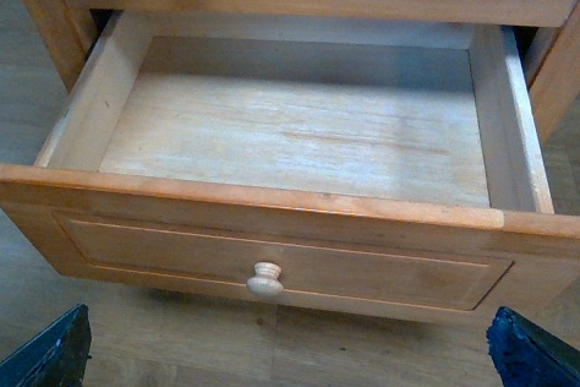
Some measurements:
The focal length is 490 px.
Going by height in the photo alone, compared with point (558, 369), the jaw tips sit higher.
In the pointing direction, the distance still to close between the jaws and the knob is 0.178 metres.
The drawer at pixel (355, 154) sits 0.342 metres from the gripper's fingertips.
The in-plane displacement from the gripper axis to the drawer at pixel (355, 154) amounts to 0.092 metres to the right and 0.105 metres down.
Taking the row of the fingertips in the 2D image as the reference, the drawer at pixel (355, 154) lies above it.
